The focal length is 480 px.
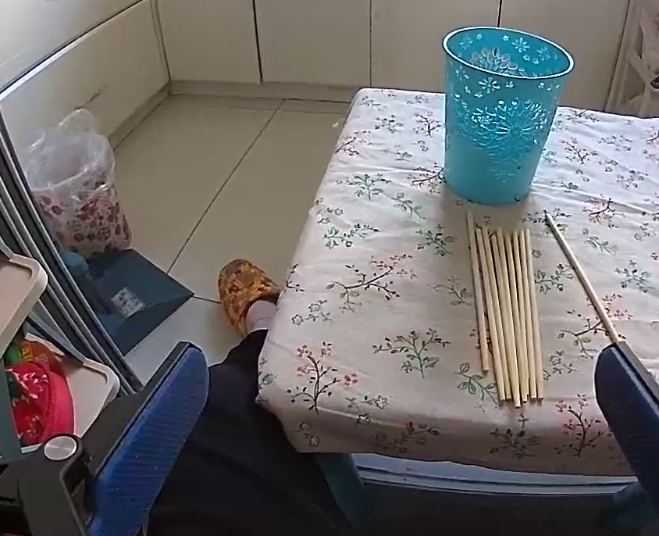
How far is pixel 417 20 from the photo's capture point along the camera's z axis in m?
1.23

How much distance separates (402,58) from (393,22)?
0.12 meters

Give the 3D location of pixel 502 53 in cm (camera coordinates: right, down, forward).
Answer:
(18.7, -23.5, 46.7)

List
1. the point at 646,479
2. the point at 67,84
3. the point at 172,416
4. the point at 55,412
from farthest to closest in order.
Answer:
the point at 67,84 → the point at 55,412 → the point at 172,416 → the point at 646,479

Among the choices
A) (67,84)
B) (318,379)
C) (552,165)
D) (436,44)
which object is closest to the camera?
(318,379)

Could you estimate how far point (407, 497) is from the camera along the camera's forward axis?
67.9 centimetres

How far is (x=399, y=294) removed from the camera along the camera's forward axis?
0.41 m

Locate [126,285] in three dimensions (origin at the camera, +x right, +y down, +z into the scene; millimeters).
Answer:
(-462, 49, 1022)

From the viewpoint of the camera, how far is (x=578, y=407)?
1.040 ft

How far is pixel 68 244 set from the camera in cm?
98.7

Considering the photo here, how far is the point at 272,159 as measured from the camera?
1340mm

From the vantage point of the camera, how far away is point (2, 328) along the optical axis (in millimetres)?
316

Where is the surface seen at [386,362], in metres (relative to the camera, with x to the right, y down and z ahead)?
(0.042, 0.074, 0.365)

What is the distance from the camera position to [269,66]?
1472 mm

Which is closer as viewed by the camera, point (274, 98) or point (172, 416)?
point (172, 416)

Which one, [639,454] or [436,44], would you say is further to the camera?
[436,44]

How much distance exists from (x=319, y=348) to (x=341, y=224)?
148 millimetres

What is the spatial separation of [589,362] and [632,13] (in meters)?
1.18

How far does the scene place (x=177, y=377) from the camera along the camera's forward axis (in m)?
0.10

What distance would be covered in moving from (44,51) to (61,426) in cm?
103.3

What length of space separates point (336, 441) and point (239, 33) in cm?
139.7

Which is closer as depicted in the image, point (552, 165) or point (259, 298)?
point (552, 165)

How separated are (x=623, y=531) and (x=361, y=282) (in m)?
0.60
